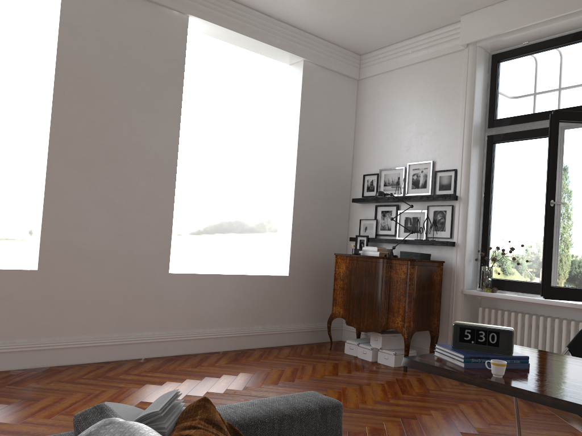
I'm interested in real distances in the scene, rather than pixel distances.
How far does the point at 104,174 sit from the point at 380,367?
3.50m

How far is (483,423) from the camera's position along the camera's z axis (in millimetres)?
3854

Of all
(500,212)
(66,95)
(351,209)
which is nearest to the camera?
(66,95)

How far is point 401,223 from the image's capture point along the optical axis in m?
6.28

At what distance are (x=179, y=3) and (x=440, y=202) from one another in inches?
143

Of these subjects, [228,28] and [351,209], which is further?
[351,209]

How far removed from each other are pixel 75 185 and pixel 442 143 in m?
4.04

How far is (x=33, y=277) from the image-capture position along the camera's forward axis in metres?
4.51

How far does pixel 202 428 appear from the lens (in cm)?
142

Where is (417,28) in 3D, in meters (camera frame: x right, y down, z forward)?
(1.53, -2.43, 6.11)

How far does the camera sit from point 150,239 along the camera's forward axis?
5.21m

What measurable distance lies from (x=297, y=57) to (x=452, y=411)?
14.8 ft

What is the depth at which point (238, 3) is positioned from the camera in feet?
19.0

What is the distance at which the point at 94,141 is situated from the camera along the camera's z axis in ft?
15.8

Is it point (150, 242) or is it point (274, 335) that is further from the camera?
point (274, 335)

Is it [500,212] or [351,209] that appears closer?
[500,212]

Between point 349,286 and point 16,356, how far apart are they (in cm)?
350

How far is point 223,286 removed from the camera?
577 centimetres

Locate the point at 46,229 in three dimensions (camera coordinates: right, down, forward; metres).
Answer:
(-2.22, 0.01, 4.58)

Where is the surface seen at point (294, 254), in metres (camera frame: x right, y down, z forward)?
(0.04, 0.33, 6.42)

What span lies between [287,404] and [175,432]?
586mm

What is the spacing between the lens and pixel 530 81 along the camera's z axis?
5.47 metres

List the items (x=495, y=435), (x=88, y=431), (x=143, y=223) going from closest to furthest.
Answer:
(x=88, y=431), (x=495, y=435), (x=143, y=223)
